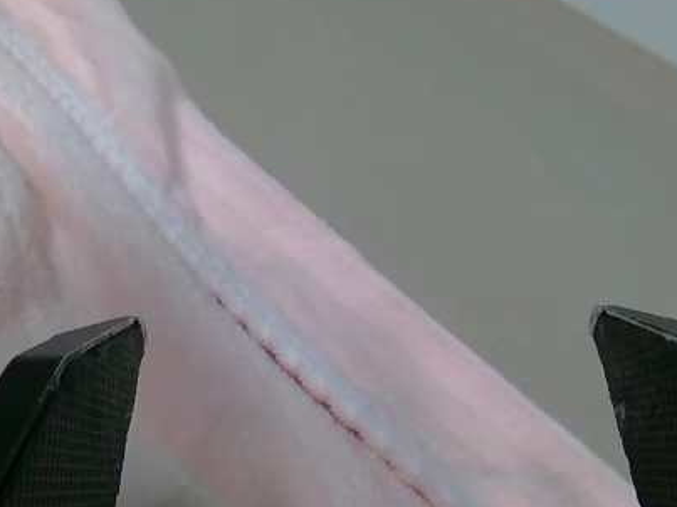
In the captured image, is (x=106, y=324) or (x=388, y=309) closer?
(x=106, y=324)

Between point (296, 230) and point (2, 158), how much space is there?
0.093 meters

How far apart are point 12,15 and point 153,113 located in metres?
0.068

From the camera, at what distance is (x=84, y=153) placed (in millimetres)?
198

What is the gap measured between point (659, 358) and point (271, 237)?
0.483 feet

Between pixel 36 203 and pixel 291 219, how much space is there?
0.283ft

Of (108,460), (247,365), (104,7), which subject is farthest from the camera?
(104,7)

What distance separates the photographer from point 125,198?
19.5 centimetres

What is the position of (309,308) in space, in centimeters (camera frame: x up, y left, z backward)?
(-1.7, 0.9, -20.0)

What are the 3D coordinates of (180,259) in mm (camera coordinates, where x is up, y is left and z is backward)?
(-2, 45, -188)

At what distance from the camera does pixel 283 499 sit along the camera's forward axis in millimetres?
129

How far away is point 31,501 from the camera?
0.063 meters

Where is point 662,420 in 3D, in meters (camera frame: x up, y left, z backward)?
(-0.022, -0.042, -0.086)

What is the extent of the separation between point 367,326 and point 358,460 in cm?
6.6

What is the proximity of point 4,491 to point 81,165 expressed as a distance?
0.500 ft

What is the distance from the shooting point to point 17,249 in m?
0.156

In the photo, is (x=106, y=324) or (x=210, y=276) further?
(x=210, y=276)

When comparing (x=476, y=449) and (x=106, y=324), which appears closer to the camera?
(x=106, y=324)

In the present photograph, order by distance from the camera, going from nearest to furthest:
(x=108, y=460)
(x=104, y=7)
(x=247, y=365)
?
1. (x=108, y=460)
2. (x=247, y=365)
3. (x=104, y=7)

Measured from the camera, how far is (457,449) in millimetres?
180

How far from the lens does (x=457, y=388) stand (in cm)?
19.8

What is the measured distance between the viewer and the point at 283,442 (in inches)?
5.56

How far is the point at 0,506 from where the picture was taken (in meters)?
0.057
